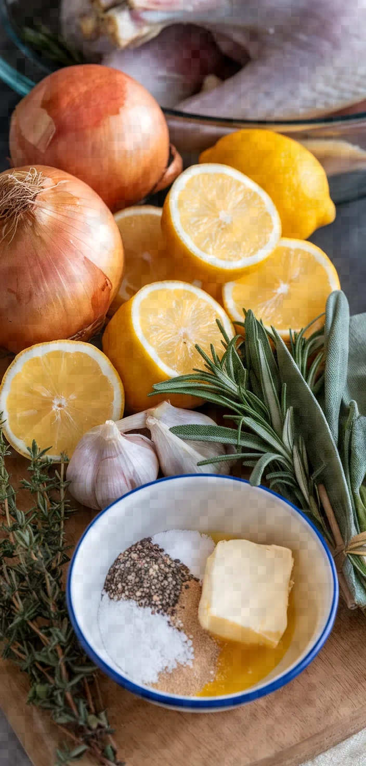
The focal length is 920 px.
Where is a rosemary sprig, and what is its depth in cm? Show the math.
Position in the image: (258, 410)
Opposite edges: (219, 322), (331, 540)
Size in pixels = sqrt((331 - 219)**2 + (540 - 322)**2) = 245 px
Physical size ~ 12.5 cm
Distance = focal length * physical size / size in pixels = 920 * 12.5 / 245 = 46.9 cm
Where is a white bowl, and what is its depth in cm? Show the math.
Position in the image: (207, 517)
Opposite edges: (74, 553), (335, 584)
Size in pixels = sqrt((335 - 74)**2 + (584 - 553)**2) = 263 px
Physical size ~ 12.1 cm
Distance = focal length * physical size / size in pixels = 920 * 12.1 / 263 = 42.3 cm
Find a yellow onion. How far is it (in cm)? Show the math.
Position in the image: (95, 131)
Opposite edges: (21, 101), (181, 168)
Size in pixels = sqrt((181 - 21)**2 + (168 - 101)**2) = 173 px
Physical size ~ 10.5 cm
Distance = focal length * physical size / size in pixels = 920 * 10.5 / 173 = 55.8 cm
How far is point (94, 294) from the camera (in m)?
0.51
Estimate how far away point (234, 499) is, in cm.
43.6
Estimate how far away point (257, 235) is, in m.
0.53
